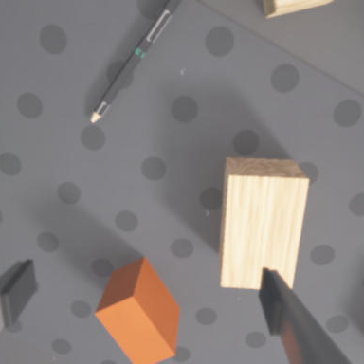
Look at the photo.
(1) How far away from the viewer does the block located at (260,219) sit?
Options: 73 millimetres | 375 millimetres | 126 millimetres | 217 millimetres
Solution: 217 millimetres
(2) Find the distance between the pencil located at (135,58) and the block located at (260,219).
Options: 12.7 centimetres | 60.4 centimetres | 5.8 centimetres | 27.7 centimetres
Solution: 12.7 centimetres
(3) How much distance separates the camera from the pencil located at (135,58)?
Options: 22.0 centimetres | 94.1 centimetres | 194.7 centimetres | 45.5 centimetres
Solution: 22.0 centimetres
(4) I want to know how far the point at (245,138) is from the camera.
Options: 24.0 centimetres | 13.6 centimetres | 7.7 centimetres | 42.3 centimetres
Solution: 24.0 centimetres
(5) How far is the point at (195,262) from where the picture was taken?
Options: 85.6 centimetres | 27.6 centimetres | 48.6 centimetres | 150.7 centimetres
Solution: 27.6 centimetres
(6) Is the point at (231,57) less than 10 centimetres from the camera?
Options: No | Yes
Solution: No
